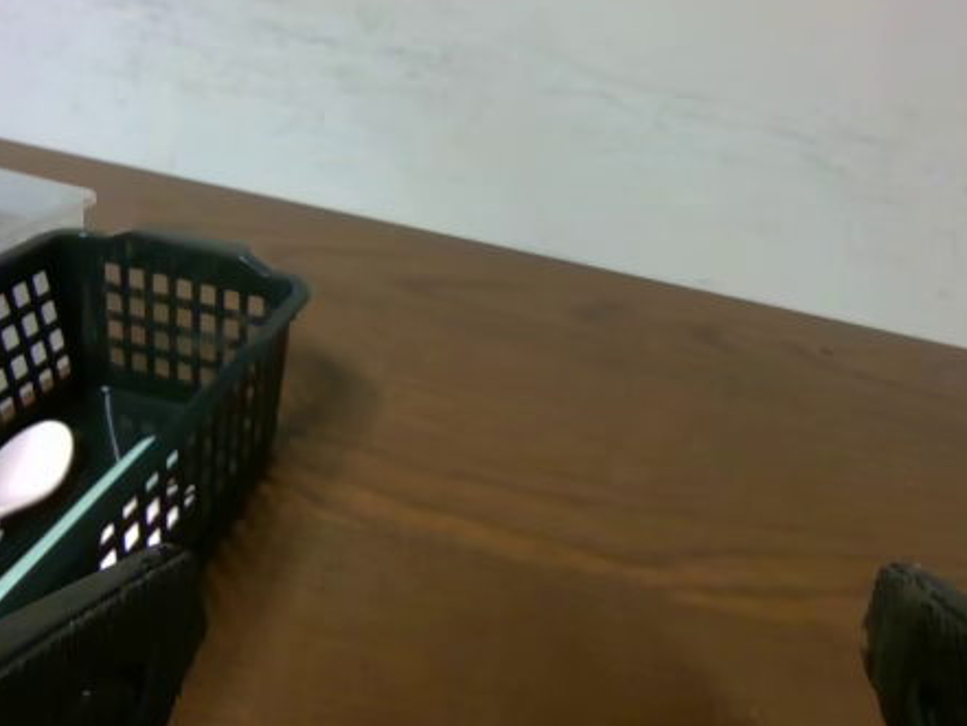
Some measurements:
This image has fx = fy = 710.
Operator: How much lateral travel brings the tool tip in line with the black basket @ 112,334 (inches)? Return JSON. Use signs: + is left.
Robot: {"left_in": 8}
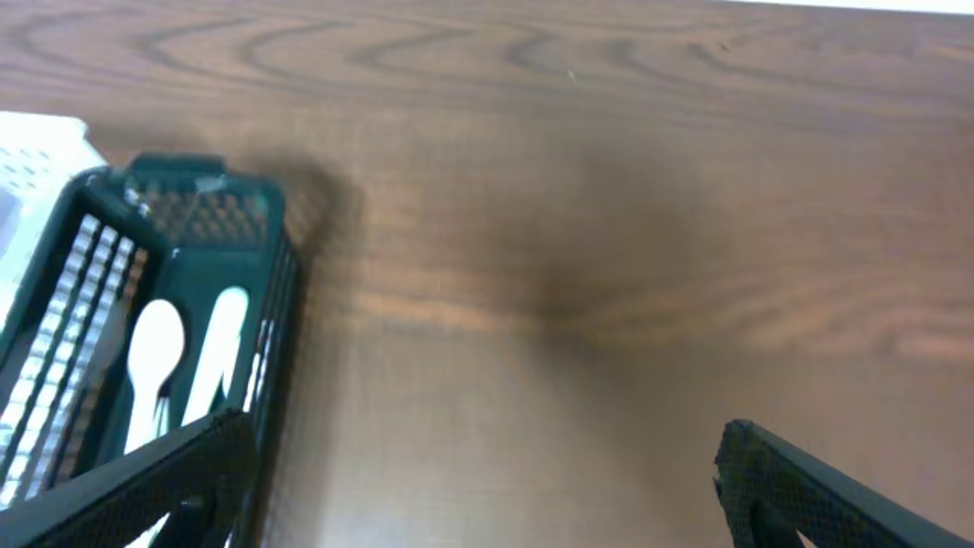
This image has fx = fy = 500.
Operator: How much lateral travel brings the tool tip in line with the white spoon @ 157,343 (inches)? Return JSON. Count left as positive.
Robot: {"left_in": 8}
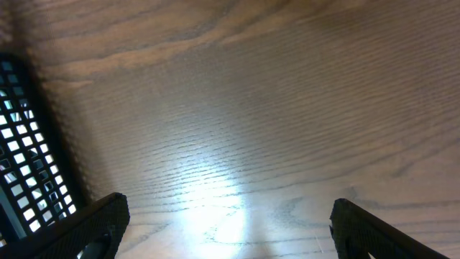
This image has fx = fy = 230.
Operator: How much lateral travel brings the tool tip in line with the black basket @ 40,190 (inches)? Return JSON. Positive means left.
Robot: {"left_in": 7}
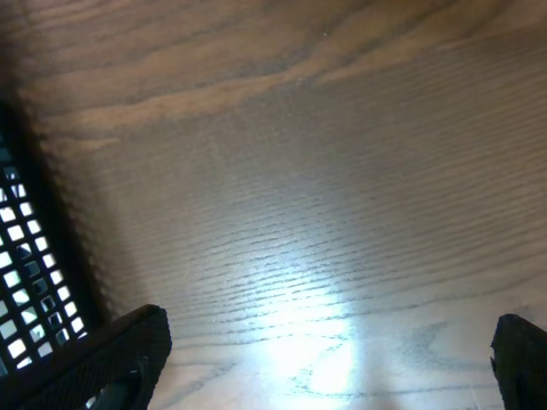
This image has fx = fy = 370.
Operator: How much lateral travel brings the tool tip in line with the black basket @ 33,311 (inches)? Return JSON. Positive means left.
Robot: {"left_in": 7}
